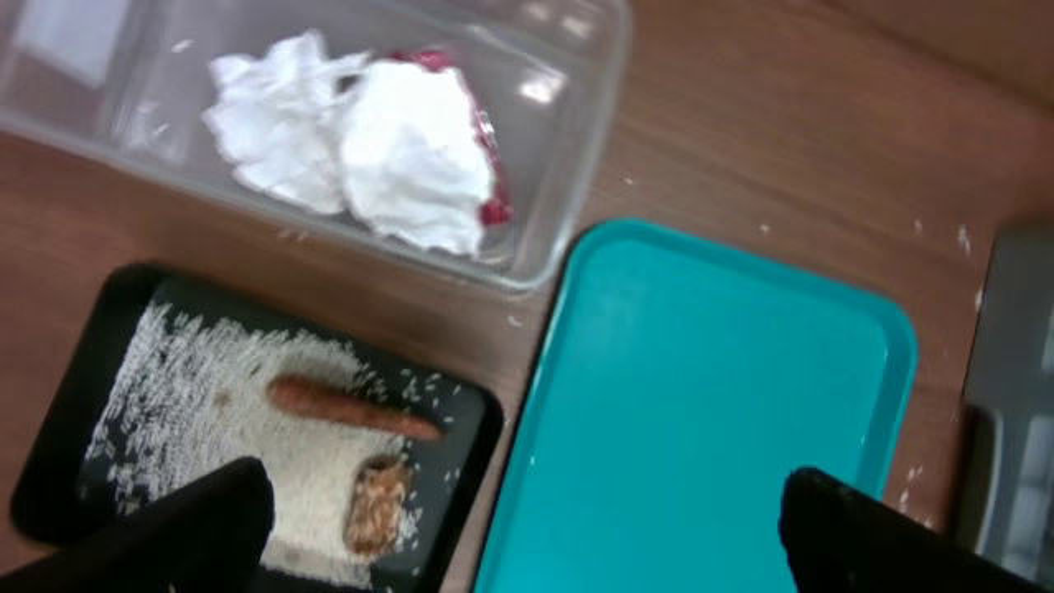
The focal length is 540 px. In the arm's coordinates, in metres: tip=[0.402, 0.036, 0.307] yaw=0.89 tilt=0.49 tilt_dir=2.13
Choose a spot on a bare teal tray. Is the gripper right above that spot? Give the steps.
Bare teal tray: at (727, 364)
Spot straight below the gripper: (458, 346)
Error right in the image ≈ 0.214 m
Error up in the image ≈ -0.016 m
Image right, in the arm's axes = (cos(yaw), sin(yaw)) = (cos(0.89), sin(0.89)) = (0.629, 0.777)
Image up, in the arm's axes = (-sin(yaw), cos(yaw)) = (-0.777, 0.629)
Move = error right · image right + error up · image up = 0.214 · (0.629, 0.777) + (-0.016) · (-0.777, 0.629) = (0.147, 0.156) m
Goal = tip + move = (0.402, 0.036) + (0.147, 0.156) = (0.549, 0.192) m
Distance to move = √(0.147² + 0.156²) = 0.214 m
Lined up (within 0.02 m)? 0.214 ≥ 0.02, so no
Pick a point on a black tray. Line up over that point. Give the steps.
Black tray: at (60, 513)
Spot straight below the gripper: (458, 346)
Error right in the image ≈ -0.265 m
Error up in the image ≈ -0.109 m
Image right, in the arm's axes = (cos(yaw), sin(yaw)) = (cos(0.89), sin(0.89)) = (0.629, 0.777)
Image up, in the arm's axes = (-sin(yaw), cos(yaw)) = (-0.777, 0.629)
Move = error right · image right + error up · image up = -0.265 · (0.629, 0.777) + (-0.109) · (-0.777, 0.629) = (-0.082, -0.274) m
Goal = tip + move = (0.402, 0.036) + (-0.082, -0.274) = (0.320, -0.238) m
Distance to move = √((-0.082)² + (-0.274)²) = 0.286 m
Already lined up (within 0.02 m)? 0.286 ≥ 0.02, so no
